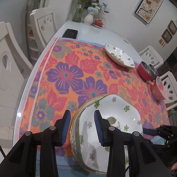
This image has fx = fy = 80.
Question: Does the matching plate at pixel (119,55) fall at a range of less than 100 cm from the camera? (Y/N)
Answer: Y.

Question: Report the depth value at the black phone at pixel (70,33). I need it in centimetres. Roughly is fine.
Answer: 42 cm.

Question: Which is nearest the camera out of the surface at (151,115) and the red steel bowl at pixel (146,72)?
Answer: The surface at (151,115).

